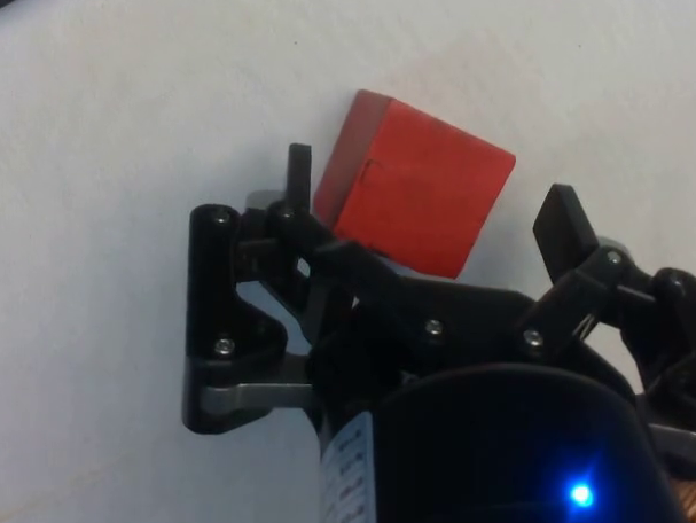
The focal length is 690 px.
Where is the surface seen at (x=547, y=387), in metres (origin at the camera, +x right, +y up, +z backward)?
(0.035, -0.022, -0.122)

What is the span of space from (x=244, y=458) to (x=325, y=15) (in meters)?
0.185

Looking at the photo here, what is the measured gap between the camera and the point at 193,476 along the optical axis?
0.986ft

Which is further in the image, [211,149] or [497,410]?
[211,149]

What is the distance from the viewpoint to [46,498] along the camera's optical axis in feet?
0.953

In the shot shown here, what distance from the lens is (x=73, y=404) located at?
0.921 feet

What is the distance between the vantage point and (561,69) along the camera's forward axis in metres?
0.277

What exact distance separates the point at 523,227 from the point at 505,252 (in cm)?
1.3

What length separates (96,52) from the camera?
9.63 inches

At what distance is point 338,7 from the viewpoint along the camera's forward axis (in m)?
0.255

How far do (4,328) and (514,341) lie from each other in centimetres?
20.9

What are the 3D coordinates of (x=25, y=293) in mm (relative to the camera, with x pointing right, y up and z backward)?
(-121, -12, -264)

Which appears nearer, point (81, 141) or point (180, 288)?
point (81, 141)

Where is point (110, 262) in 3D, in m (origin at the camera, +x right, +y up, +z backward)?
(-0.091, 0.000, -0.267)

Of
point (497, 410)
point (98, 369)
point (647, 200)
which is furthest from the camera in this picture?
point (647, 200)

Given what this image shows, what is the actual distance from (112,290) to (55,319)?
0.024 m

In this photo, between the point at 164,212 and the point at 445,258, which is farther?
the point at 164,212

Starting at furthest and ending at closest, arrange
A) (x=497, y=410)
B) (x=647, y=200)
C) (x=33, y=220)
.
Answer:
1. (x=647, y=200)
2. (x=33, y=220)
3. (x=497, y=410)

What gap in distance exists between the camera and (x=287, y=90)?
260 millimetres

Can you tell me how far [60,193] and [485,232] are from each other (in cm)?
16.7

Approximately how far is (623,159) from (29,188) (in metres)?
0.234

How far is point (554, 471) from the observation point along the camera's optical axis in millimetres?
109

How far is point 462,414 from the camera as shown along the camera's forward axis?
0.118 m
